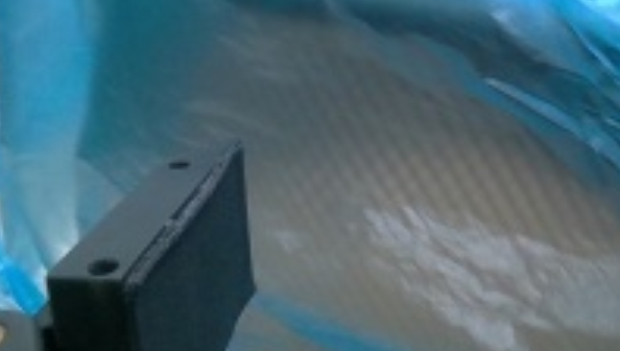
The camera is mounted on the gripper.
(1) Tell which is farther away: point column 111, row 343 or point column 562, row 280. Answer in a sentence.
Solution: Out of point column 111, row 343 and point column 562, row 280, the one further from the camera is point column 562, row 280.
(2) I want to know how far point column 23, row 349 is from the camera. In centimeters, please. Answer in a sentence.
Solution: Along the camera's viewing axis, point column 23, row 349 is 6.6 cm out.
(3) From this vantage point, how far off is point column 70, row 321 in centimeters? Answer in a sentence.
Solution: In camera coordinates, point column 70, row 321 has a depth of 7.2 cm.
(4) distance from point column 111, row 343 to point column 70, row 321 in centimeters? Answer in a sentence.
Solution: The Euclidean distance from point column 111, row 343 to point column 70, row 321 measures 0.5 cm.
